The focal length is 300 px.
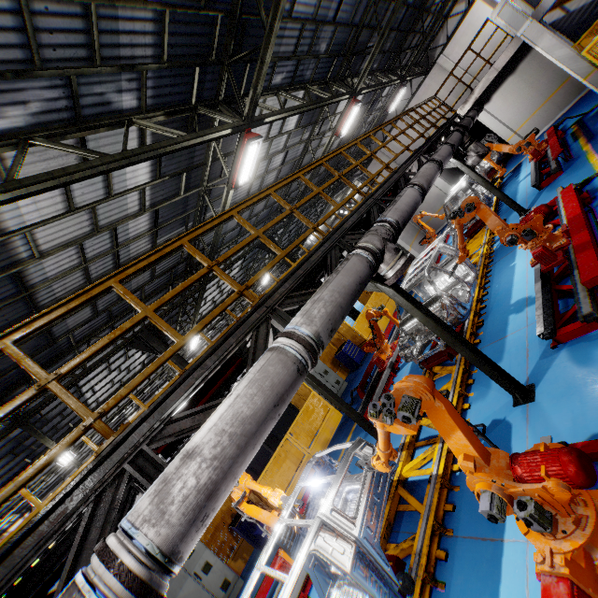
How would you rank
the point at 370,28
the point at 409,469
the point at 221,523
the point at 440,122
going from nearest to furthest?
the point at 409,469 → the point at 221,523 → the point at 370,28 → the point at 440,122

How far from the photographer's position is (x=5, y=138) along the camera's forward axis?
477cm

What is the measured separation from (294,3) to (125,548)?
11.3 metres

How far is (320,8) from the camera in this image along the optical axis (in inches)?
360

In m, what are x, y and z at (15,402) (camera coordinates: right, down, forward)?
(-2.24, 0.81, 2.36)

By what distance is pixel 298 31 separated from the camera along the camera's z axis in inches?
354

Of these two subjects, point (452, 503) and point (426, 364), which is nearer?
point (452, 503)

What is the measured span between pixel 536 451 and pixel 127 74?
332 inches

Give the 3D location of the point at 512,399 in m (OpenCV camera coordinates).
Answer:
(3.64, 1.71, 5.09)

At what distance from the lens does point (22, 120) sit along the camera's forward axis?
4.86 metres

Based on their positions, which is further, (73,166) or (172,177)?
(172,177)

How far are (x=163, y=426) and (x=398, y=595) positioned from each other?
355cm

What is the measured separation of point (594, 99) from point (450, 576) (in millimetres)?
17864

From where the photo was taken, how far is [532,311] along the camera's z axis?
6.28 m

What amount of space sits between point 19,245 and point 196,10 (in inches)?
236

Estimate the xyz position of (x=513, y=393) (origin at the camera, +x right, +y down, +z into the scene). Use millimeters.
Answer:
(3519, 1556, 4906)

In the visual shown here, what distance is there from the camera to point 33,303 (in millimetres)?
7527

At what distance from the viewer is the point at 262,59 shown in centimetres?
689

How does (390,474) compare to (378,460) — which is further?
(390,474)

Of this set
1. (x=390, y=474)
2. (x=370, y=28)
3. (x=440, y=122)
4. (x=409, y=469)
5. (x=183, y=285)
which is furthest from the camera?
(x=440, y=122)

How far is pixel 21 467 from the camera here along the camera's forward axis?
13.6 metres

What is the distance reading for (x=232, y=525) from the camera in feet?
30.6

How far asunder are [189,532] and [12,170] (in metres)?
5.63
